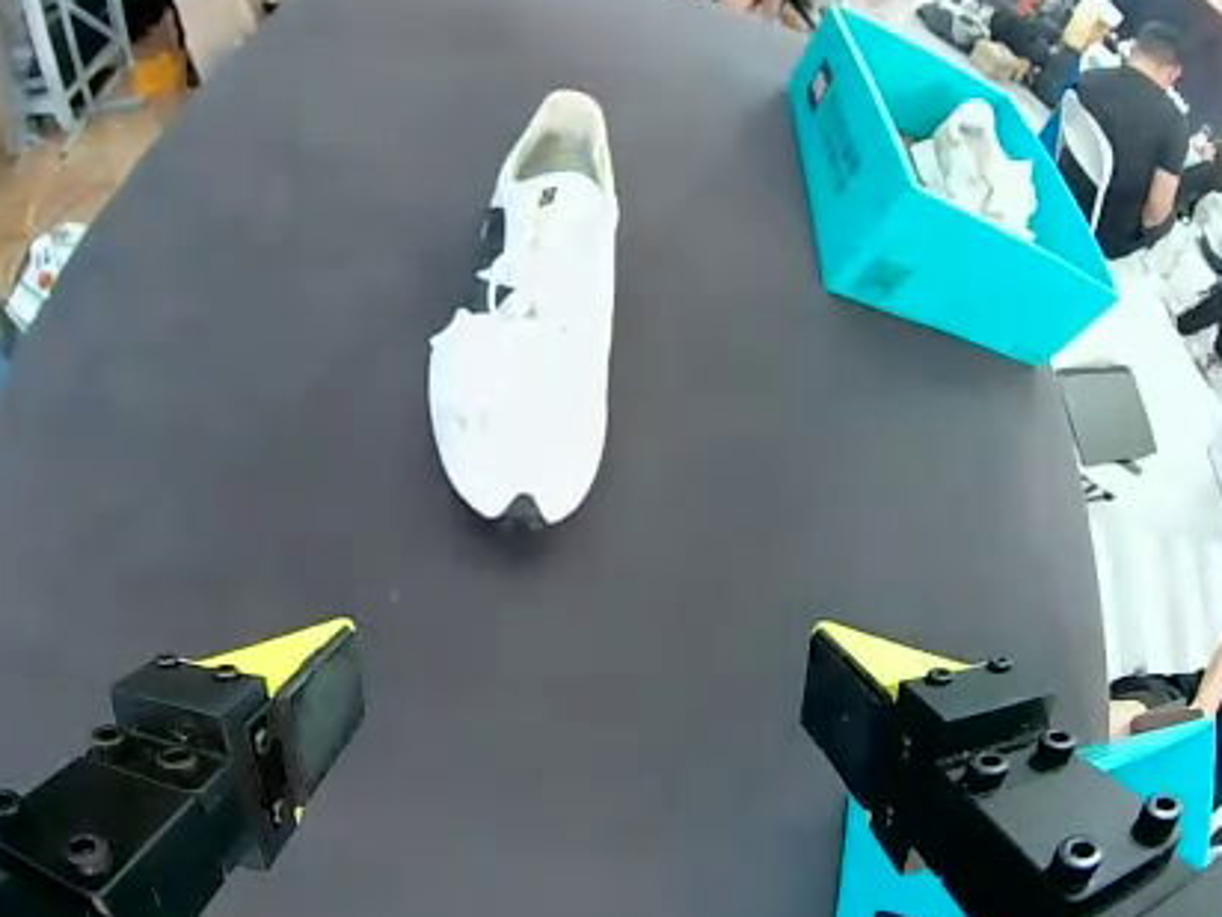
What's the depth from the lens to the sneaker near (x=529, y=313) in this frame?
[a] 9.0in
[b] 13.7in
b
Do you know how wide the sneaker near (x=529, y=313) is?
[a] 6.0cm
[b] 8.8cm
b
